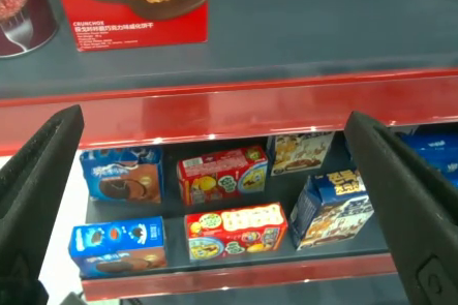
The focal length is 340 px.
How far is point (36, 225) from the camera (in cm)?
8.9
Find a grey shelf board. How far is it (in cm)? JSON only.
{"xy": [305, 23], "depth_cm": 23.7}
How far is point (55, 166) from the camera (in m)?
0.101
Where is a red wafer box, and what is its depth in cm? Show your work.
Pixel: (222, 175)
Endpoints: (179, 182), (265, 168)
Size in the image = √((265 - 179)² + (182 - 168)²) = 87 px
Real size ≈ 12.2 cm
Depth = focal length · real size / size in the image = 340 · 12.2 / 87 = 47.7 cm
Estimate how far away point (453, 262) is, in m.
0.074
